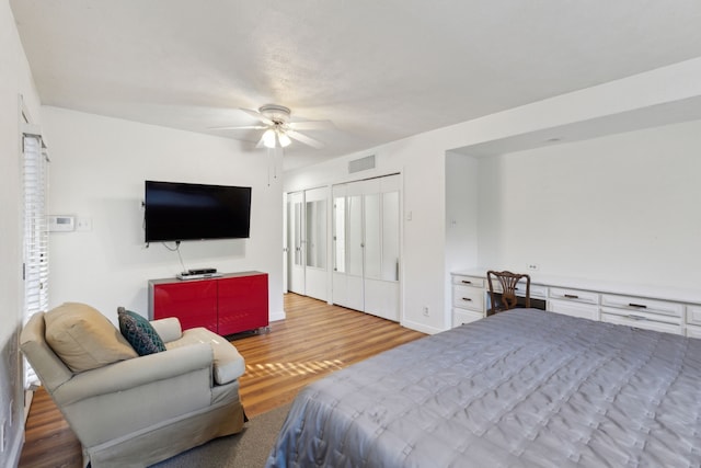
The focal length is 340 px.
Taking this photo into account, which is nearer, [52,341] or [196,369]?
[52,341]

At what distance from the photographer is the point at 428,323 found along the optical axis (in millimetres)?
4242

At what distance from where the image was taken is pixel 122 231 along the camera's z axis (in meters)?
3.63

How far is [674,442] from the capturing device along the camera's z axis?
1017mm

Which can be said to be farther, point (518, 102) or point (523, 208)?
point (523, 208)

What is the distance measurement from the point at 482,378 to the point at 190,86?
295 cm

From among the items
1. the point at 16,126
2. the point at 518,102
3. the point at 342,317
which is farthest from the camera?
the point at 342,317

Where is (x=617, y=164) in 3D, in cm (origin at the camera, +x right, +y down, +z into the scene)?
(266, -69, 336)

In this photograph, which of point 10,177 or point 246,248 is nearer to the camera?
point 10,177

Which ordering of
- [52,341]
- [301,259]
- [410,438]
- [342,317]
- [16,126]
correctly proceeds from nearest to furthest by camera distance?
[410,438]
[52,341]
[16,126]
[342,317]
[301,259]

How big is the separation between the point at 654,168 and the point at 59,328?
15.3 ft

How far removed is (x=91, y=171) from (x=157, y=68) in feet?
5.50

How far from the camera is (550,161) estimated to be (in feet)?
12.5

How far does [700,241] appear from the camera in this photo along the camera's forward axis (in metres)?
2.94

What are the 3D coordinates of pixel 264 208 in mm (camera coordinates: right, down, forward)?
(-1180, -346, 4633)

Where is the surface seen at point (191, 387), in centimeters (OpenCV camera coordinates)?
(-95, 92, 202)

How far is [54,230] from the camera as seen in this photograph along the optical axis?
3.27m

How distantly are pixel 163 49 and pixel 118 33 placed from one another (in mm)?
248

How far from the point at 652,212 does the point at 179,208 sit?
476cm

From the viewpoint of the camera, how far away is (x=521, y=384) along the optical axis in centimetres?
139

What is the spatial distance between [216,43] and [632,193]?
3855 mm

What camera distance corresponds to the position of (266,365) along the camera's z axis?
3262 mm

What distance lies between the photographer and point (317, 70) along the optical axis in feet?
8.38
